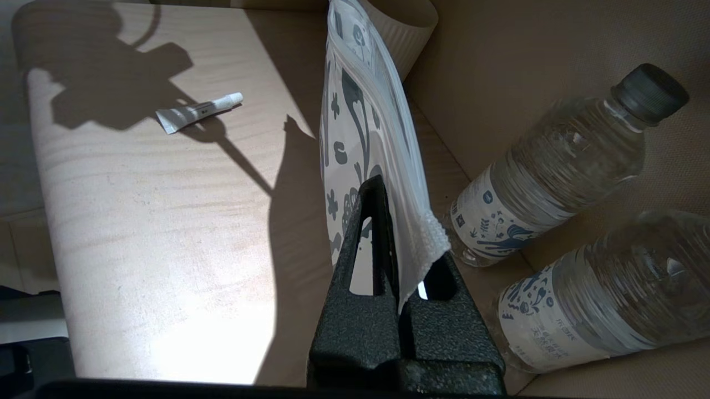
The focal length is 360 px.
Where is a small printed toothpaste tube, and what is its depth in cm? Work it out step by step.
Location: (178, 117)
Endpoints: (160, 122), (235, 106)
Size in pixels = √((235 - 160)² + (122 - 106)²) = 77 px
Actual size ≈ 6.2 cm
Distance from the camera = focal length × actual size / size in pixels = 360 × 6.2 / 77 = 29.0 cm
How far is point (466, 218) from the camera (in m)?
0.294
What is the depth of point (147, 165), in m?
0.267
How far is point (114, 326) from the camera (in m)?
0.208
